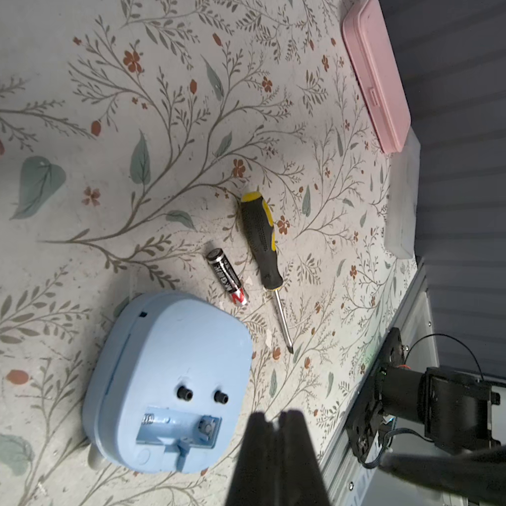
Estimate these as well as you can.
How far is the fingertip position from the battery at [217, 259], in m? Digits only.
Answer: 0.160
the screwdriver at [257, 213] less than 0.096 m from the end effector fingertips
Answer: No
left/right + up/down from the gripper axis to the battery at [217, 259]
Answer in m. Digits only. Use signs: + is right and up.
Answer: (-0.039, -0.035)
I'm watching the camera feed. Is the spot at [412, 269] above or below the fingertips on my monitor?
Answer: Above
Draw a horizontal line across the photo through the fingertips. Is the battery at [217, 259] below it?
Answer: No
